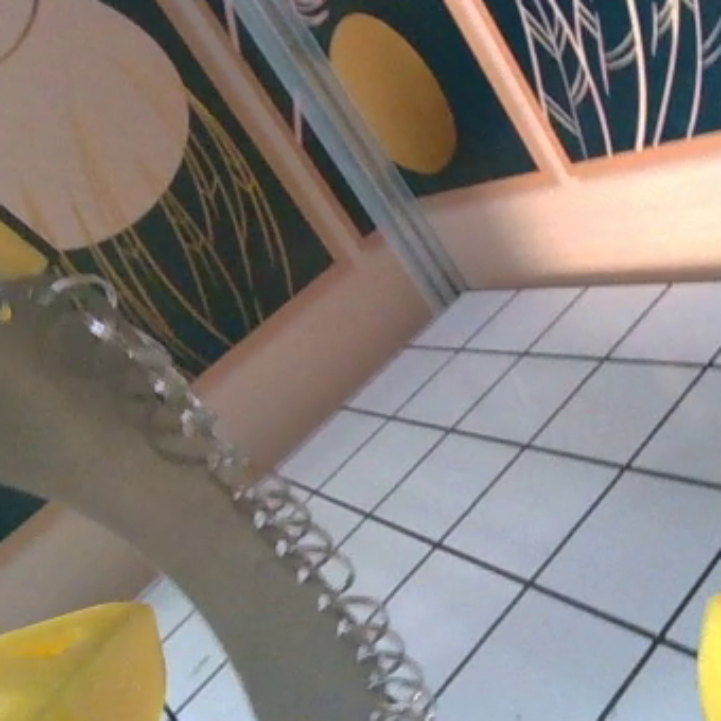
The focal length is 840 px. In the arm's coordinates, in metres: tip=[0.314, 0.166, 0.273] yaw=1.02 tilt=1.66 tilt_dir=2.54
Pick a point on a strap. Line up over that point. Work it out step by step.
Strap: pixel (54, 450)
Spot straight below the gripper: below the image
Gap right in the image ≈ -0.073 m
Gap up in the image ≈ 0.077 m
Image right, in the arm's axes = (cos(yaw), sin(yaw)) = (cos(1.02), sin(1.02)) = (0.523, 0.852)
Image up, in the arm's axes = (-sin(yaw), cos(yaw)) = (-0.852, 0.523)
Move = gap right · image right + gap up · image up = -0.073 · (0.523, 0.852) + 0.077 · (-0.852, 0.523) = (-0.104, -0.022) m
Goal = tip + move = (0.314, 0.166) + (-0.104, -0.022) = (0.210, 0.144) m
Distance to move = √((-0.104)² + (-0.022)²) = 0.106 m
Lined up before moving (within 0.02 m)? 0.106 ≥ 0.02, so no
